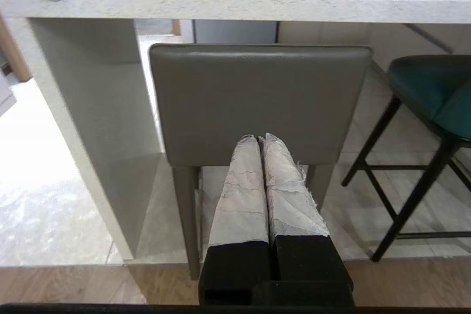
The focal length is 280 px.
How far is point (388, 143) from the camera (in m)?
1.59
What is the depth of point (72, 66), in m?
0.63
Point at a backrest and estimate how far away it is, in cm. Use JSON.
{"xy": [236, 90], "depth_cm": 51.0}
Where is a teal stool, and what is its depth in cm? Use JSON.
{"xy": [453, 88], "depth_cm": 73.8}
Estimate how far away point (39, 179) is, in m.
1.34
